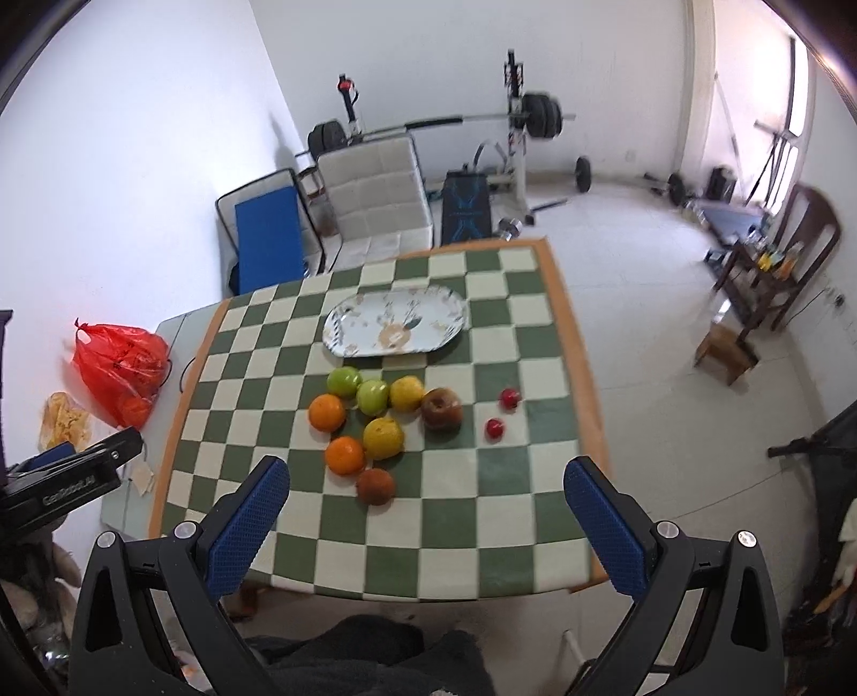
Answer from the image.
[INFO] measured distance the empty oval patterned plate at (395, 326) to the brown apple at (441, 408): 23 centimeters.
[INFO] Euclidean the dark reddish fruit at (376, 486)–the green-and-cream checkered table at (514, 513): 20 centimeters.
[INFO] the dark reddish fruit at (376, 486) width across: 6 centimeters.
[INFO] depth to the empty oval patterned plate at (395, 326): 65 centimeters.
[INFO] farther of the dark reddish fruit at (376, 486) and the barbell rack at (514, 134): The barbell rack.
